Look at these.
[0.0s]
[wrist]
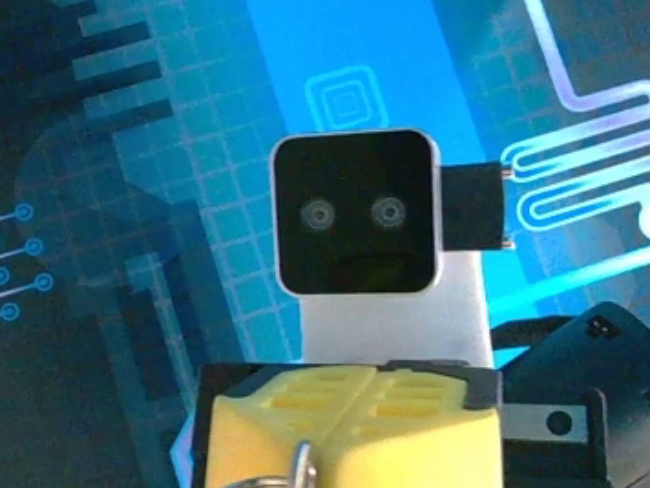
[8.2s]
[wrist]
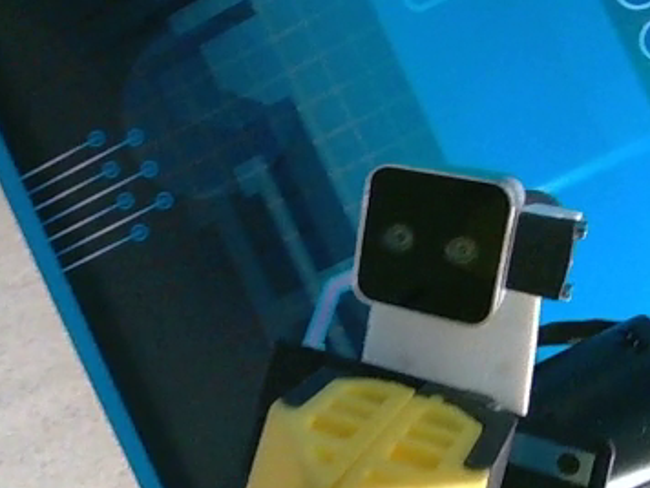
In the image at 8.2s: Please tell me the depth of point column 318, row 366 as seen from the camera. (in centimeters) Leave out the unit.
21.2
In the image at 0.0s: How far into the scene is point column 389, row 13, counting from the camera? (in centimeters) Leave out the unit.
77.0
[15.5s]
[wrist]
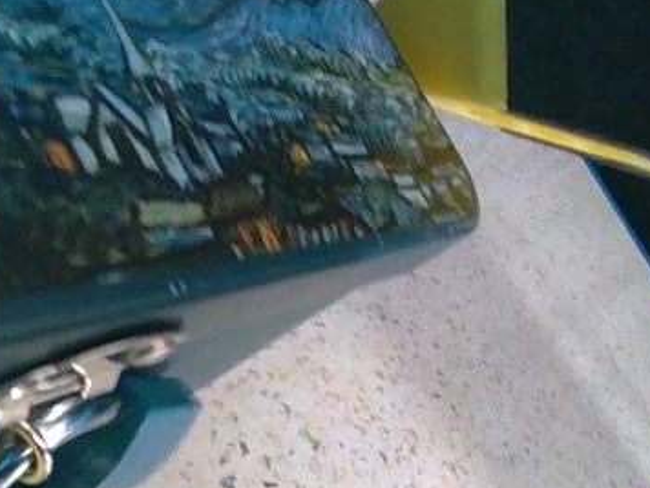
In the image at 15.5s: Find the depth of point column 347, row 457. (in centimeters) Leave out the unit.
18.2
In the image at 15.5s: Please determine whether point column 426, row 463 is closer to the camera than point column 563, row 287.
Yes
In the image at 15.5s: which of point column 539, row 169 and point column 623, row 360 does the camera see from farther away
point column 539, row 169
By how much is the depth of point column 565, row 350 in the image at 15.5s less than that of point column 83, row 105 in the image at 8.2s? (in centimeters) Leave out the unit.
41.9
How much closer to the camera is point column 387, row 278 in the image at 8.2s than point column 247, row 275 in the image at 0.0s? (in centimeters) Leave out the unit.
50.6
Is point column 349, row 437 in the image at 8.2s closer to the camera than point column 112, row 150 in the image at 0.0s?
Yes
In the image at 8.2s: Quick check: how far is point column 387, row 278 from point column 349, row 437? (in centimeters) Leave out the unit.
6.7
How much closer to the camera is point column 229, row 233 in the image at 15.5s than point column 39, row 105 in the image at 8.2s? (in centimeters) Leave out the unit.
68.8
